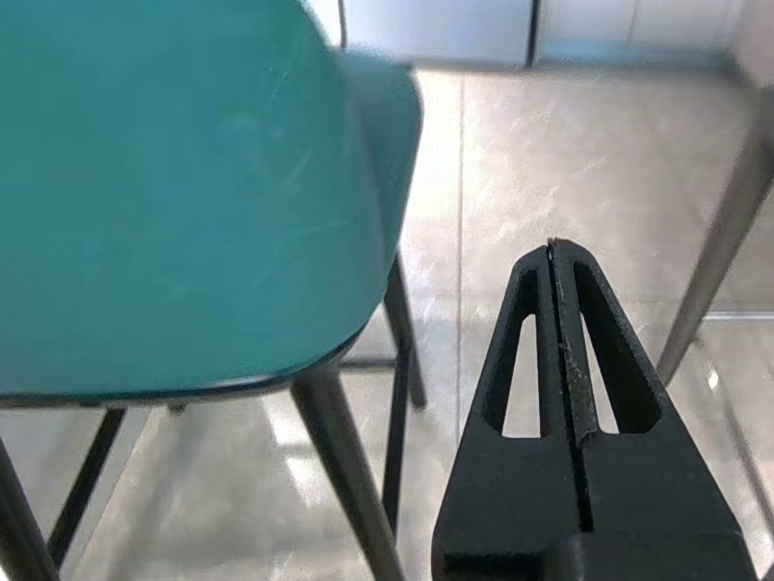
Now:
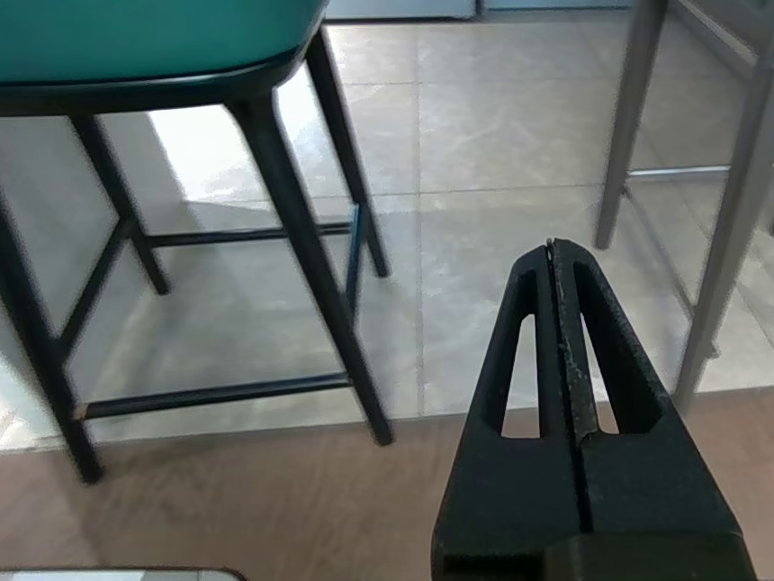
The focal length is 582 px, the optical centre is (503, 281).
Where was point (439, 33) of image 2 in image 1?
[487, 84]
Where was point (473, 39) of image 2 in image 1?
[523, 94]
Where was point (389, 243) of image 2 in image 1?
[427, 361]
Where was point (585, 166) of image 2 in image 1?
[641, 272]
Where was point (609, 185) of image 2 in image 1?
[680, 326]
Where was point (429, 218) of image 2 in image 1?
[471, 330]
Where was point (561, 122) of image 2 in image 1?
[615, 210]
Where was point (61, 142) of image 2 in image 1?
hidden
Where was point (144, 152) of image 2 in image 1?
hidden
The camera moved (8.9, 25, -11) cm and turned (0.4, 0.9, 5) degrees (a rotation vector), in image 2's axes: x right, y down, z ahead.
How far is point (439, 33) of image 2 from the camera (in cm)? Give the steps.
In image 1: (487, 84)
Lens distortion: small
Corrected for the turn = (487, 84) rotated by (-0.4, -0.9, -5) degrees = (461, 91)
Disparity in y = 91 − 33 = 58 px
Pixels from centre = 91 − 281 = -190 px
Depth = (focal length × move down − pixels from centre × move ahead) ÷ disparity = (582 × 25 − (-190) × (-11)) ÷ 58 = (14550 − 2090) ÷ 58 = 12460 ÷ 58 = 214.8 cm
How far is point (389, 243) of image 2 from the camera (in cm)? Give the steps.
In image 1: (427, 361)
Lens distortion: small
Corrected for the turn = (427, 361) rotated by (-0.4, -0.9, -5) degrees = (425, 372)
Disparity in y = 372 − 243 = 129 px
Pixels from centre = 372 − 281 = 91 px
Depth = (focal length × move down − pixels from centre × move ahead) ÷ disparity = (582 × 25 − 91 × (-11)) ÷ 129 = (14550 − (-1001)) ÷ 129 = 15551 ÷ 129 = 120.6 cm
